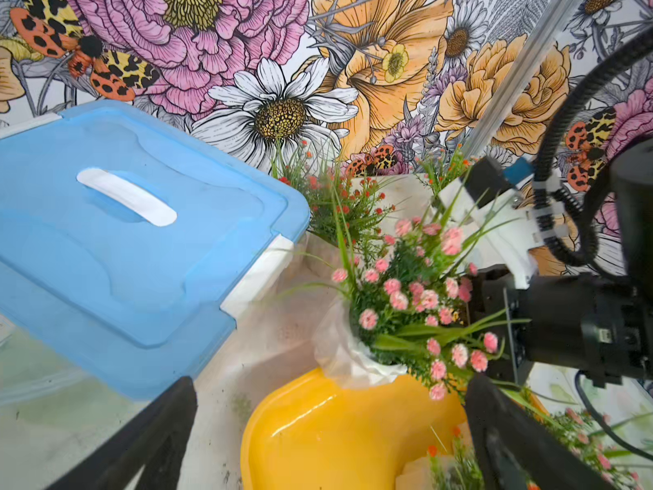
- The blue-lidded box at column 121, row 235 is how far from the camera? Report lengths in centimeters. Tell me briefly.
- I'd estimate 25.0cm.
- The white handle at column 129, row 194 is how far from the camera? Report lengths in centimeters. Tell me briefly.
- I'd estimate 27.6cm.
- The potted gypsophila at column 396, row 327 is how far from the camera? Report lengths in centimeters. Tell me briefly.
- I'd estimate 20.2cm.
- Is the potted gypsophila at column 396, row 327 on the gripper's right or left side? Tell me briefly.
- Confirmed: right.
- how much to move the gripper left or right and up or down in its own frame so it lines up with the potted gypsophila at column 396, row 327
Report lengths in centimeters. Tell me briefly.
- Move the gripper 4.5cm to the right and 5.9cm down.
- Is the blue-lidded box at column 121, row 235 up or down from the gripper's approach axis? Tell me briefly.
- The gripper should go down.
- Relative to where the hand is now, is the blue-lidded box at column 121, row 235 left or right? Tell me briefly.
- Should be left.
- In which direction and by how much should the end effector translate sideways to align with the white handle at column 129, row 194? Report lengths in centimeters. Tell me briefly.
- 20.6cm to the left, roughly.
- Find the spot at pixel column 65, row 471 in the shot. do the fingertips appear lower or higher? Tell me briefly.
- In the shot, the fingertips appear higher than the spot at pixel column 65, row 471.
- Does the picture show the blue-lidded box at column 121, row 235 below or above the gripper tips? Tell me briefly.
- The blue-lidded box at column 121, row 235 appears above the gripper tips in the picture.
